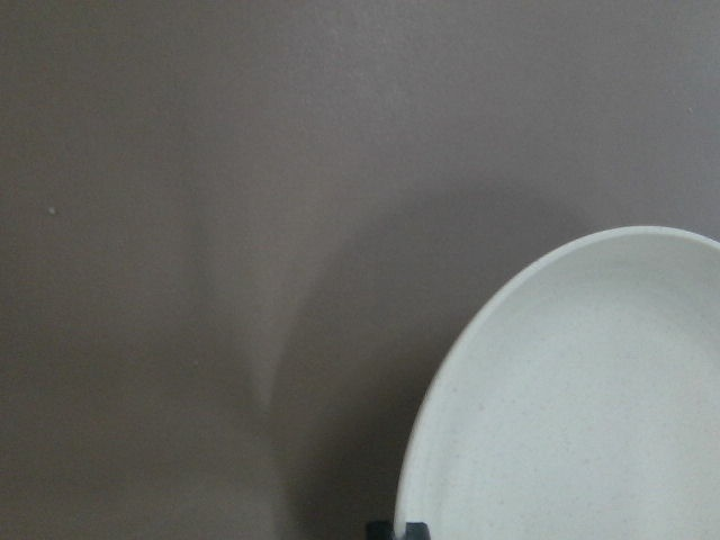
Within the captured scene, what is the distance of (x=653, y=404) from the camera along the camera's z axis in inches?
8.35

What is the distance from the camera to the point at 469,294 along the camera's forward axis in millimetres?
218

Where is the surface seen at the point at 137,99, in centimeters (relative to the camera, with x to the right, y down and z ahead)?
(-7.5, -5.8, 17.5)

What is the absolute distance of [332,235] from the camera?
19.8 centimetres

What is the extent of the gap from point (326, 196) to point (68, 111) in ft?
0.29

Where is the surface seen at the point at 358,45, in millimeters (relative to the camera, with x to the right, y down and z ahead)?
(-1, -90, 208)

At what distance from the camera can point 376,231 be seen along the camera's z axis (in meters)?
0.20

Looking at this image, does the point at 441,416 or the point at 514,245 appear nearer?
the point at 441,416

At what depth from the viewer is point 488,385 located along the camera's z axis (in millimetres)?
187

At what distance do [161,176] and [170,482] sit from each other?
3.98 inches

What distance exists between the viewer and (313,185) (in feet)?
0.64

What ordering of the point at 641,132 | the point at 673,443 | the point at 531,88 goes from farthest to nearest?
1. the point at 641,132
2. the point at 531,88
3. the point at 673,443

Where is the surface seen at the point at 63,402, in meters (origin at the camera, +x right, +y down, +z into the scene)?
(-0.091, 0.040, 0.161)

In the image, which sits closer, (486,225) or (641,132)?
(486,225)

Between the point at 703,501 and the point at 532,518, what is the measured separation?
3.30 inches

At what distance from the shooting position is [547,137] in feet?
0.79

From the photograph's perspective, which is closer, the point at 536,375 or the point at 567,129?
the point at 536,375

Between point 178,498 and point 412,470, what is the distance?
0.08 meters

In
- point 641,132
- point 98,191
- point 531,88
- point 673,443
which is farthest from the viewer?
point 641,132

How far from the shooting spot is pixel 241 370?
18.1 centimetres

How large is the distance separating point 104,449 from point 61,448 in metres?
0.01

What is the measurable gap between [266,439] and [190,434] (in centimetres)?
2.5

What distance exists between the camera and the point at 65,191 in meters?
0.17
